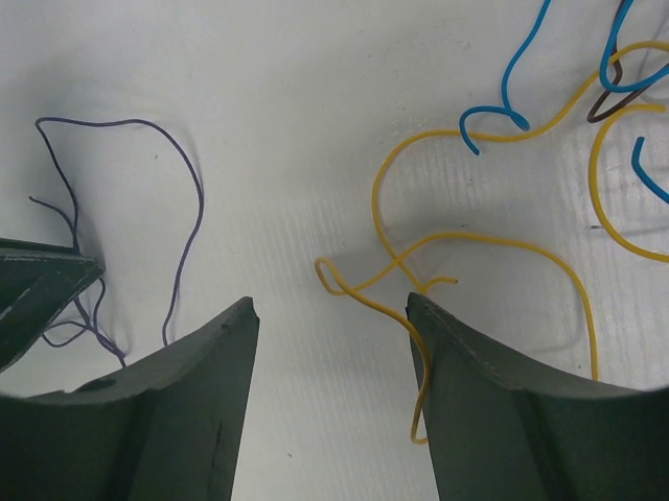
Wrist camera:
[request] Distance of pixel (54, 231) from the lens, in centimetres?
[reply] approximately 26.8 centimetres
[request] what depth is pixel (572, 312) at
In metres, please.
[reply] approximately 0.156 metres
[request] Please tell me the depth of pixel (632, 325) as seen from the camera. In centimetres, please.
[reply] approximately 14.8 centimetres
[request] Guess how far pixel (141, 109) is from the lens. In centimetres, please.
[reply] approximately 22.2 centimetres
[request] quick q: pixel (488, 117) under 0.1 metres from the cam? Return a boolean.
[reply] false
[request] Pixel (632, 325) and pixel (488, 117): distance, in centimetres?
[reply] approximately 9.4 centimetres
